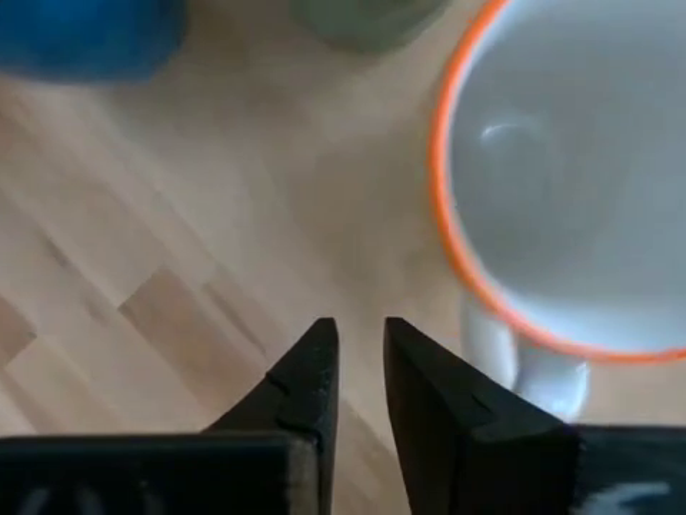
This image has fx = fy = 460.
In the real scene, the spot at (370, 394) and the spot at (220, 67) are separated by 6.1 inches, point to point.
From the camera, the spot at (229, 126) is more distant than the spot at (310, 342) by 4.1 inches.
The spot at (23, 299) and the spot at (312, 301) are 6.7 inches apart.
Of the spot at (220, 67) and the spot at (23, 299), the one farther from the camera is the spot at (23, 299).
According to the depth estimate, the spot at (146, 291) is 9.8 inches from the camera.
